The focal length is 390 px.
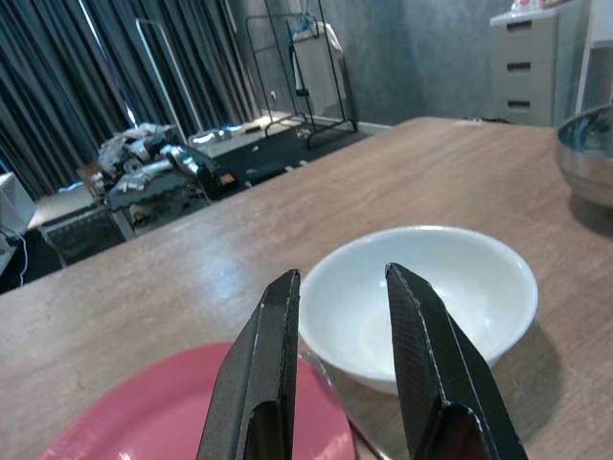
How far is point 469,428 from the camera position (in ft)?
0.208

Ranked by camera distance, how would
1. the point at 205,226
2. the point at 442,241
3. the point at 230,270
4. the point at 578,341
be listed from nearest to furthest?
the point at 578,341 → the point at 442,241 → the point at 230,270 → the point at 205,226

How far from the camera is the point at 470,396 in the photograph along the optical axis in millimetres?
66

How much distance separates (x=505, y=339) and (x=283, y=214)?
370 millimetres

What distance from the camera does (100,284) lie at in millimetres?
492

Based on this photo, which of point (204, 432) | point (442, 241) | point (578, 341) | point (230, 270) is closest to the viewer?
point (204, 432)

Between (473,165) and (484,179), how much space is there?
0.051 m

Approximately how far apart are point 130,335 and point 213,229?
0.671 ft

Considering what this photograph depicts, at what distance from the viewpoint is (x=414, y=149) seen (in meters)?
0.634

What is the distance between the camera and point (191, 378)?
28.7cm

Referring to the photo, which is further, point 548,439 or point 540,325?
point 540,325

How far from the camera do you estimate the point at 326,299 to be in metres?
0.296

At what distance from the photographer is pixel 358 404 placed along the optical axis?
248 mm

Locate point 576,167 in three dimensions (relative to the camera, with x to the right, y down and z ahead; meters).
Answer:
(0.228, -0.053, 0.335)

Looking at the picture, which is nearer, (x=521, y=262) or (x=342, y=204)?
(x=521, y=262)

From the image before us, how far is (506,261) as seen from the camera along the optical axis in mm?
265

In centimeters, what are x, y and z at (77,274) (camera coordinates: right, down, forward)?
(-32.4, 6.4, 53.5)

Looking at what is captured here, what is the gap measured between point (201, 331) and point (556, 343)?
0.281 metres

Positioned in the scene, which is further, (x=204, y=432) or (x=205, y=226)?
(x=205, y=226)

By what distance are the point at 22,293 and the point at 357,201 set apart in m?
0.468

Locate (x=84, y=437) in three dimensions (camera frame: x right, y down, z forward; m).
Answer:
(-0.152, 0.140, 0.260)

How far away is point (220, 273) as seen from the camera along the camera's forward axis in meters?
0.441

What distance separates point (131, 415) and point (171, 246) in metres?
0.293
